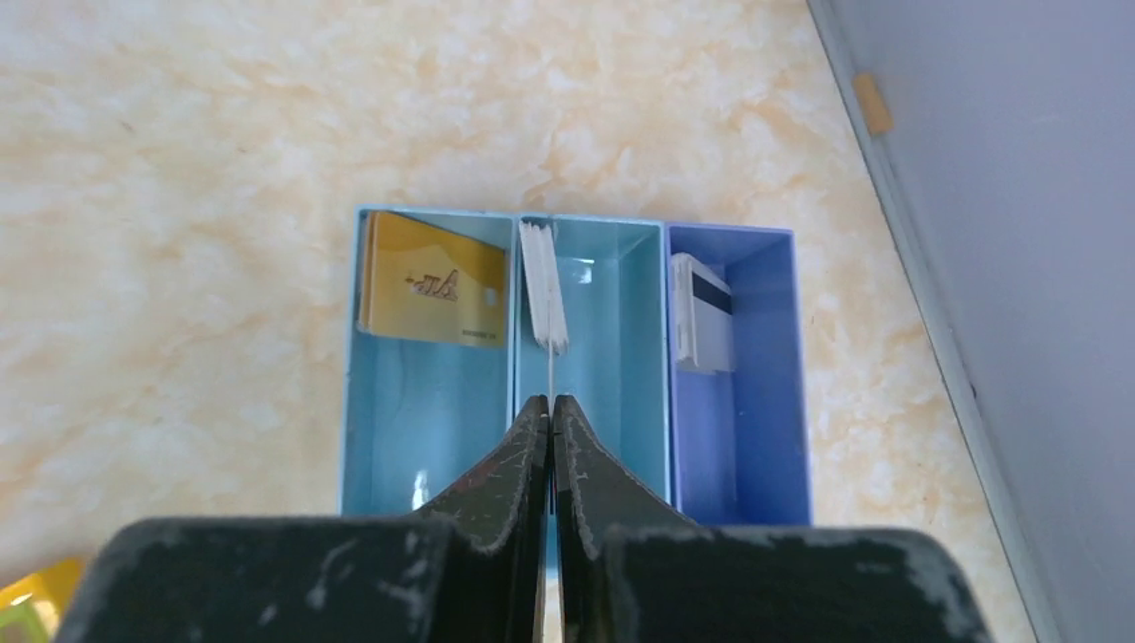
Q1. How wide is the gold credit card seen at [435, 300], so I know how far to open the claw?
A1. 55 mm

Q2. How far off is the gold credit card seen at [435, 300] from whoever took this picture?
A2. 280 mm

